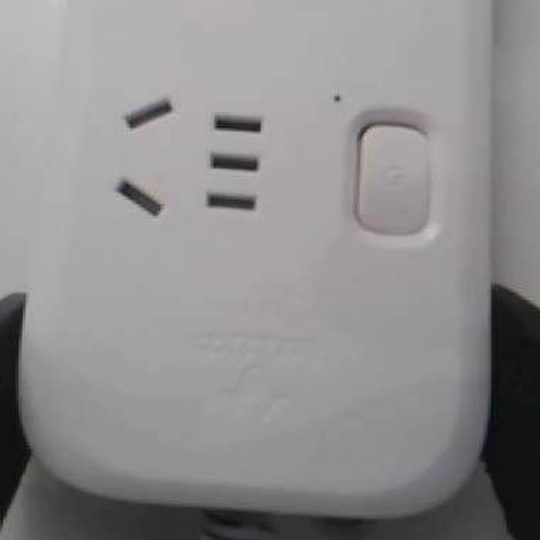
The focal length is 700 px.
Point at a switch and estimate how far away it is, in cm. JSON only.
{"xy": [393, 179], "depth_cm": 10.9}
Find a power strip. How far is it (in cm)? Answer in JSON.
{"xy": [257, 330], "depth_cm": 10.3}
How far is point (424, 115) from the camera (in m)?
0.11
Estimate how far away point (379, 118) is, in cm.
11.1
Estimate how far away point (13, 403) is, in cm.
10.7
